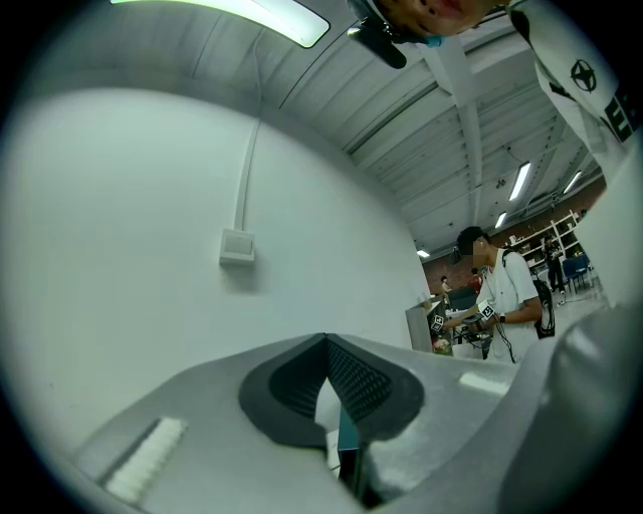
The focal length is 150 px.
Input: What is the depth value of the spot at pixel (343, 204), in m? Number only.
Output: 0.853
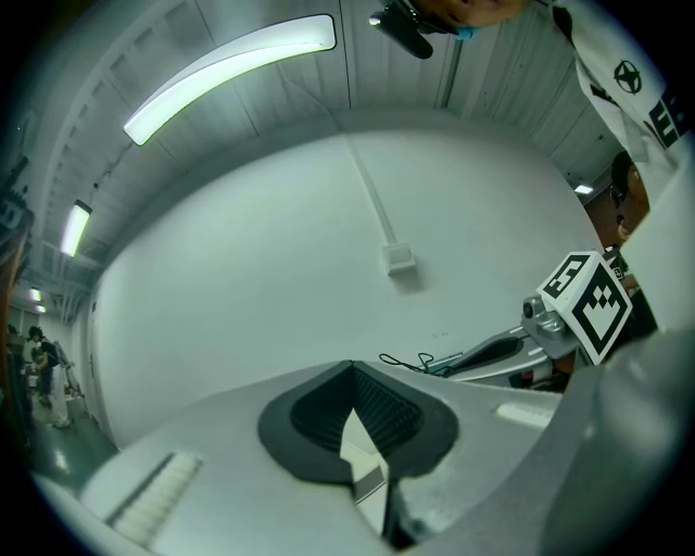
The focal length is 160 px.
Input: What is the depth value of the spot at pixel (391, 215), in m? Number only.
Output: 0.561
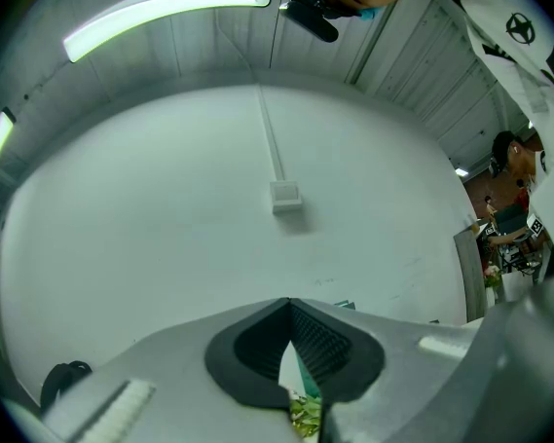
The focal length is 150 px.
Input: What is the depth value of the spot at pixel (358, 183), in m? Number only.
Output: 0.517
